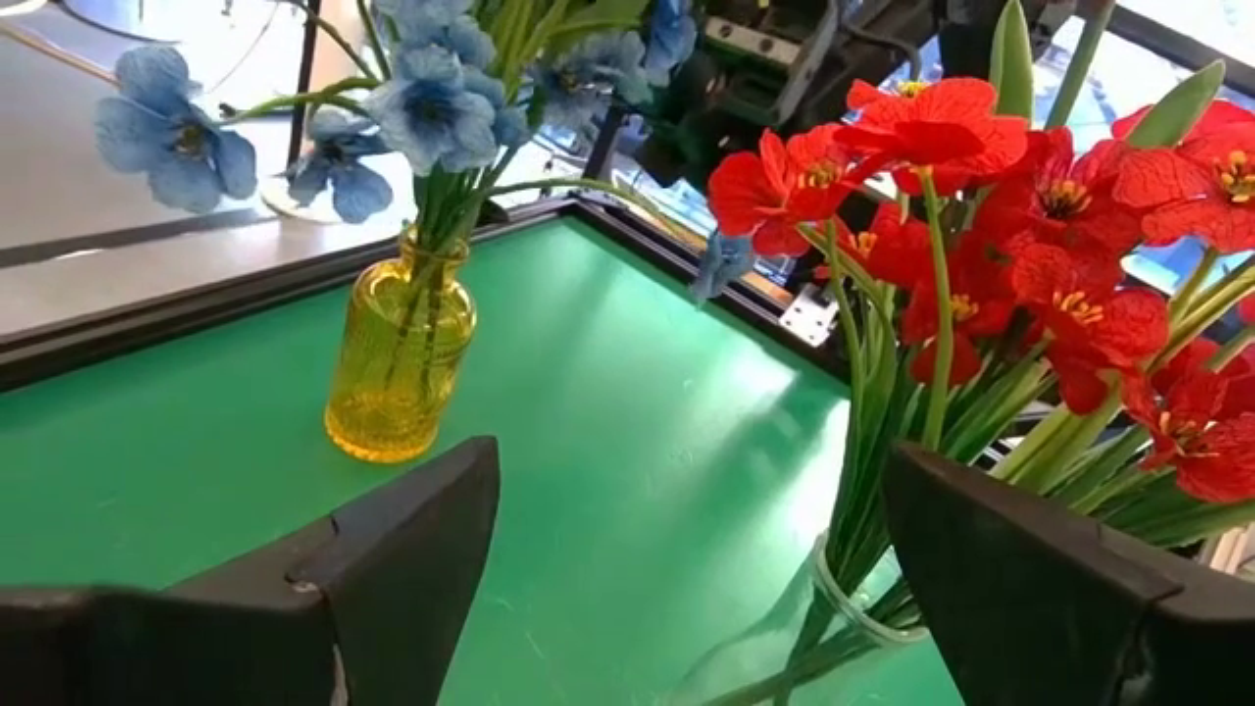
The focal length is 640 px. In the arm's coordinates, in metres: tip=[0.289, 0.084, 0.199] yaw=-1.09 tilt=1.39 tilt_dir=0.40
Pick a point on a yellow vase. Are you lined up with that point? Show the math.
Yellow vase: at (412, 306)
Spot straight below the gripper: below the picture
Offset right in the picture: about -0.082 m
Offset up in the picture: about 0.200 m
Picture right, in the arm's axes = (cos(yaw), sin(yaw)) = (cos(-1.09), sin(-1.09)) = (0.462, -0.887)
Picture up, in the arm's axes = (-sin(yaw), cos(yaw)) = (0.887, 0.462)
Move = offset right * picture right + offset up * picture up = -0.082 * (0.462, -0.887) + 0.200 * (0.887, 0.462) = (0.140, 0.165) m
Target = tip + move = (0.289, 0.084) + (0.140, 0.165) = (0.429, 0.249) m
Length of the move = sqrt(0.140^2 + 0.165^2) = 0.216 m
Lined up (within 0.02 m)? 0.216 >= 0.02, so no
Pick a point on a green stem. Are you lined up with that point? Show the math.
Green stem: at (938, 393)
Spot straight below the gripper: below the picture
Offset right in the picture: about 0.076 m
Offset up in the picture: about 0.060 m
Picture right, in the arm's axes = (cos(yaw), sin(yaw)) = (cos(-1.09), sin(-1.09)) = (0.462, -0.887)
Picture up, in the arm's axes = (-sin(yaw), cos(yaw)) = (0.887, 0.462)
Move = offset right * picture right + offset up * picture up = 0.076 * (0.462, -0.887) + 0.060 * (0.887, 0.462) = (0.088, -0.040) m
Target = tip + move = (0.289, 0.084) + (0.088, -0.040) = (0.377, 0.044) m
Length of the move = sqrt(0.088^2 + (-0.040)^2) = 0.097 m
Lined up (within 0.02 m)? 0.097 >= 0.02, so no
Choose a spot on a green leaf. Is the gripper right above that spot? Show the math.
Green leaf: at (1165, 126)
Spot straight below the gripper: below the picture
Offset right in the picture: about 0.076 m
Offset up in the picture: about 0.056 m
Picture right, in the arm's axes = (cos(yaw), sin(yaw)) = (cos(-1.09), sin(-1.09)) = (0.462, -0.887)
Picture up, in the arm's axes = (-sin(yaw), cos(yaw)) = (0.887, 0.462)
Move = offset right * picture right + offset up * picture up = 0.076 * (0.462, -0.887) + 0.056 * (0.887, 0.462) = (0.085, -0.042) m
Target = tip + move = (0.289, 0.084) + (0.085, -0.042) = (0.374, 0.042) m
Length of the move = sqrt(0.085^2 + (-0.042)^2) = 0.095 m
Lined up (within 0.02 m)? 0.095 >= 0.02, so no
